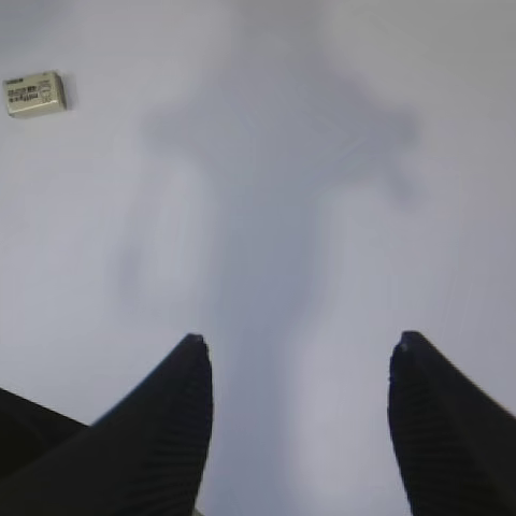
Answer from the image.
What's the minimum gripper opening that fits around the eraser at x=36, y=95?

It measures about 2.4 cm.

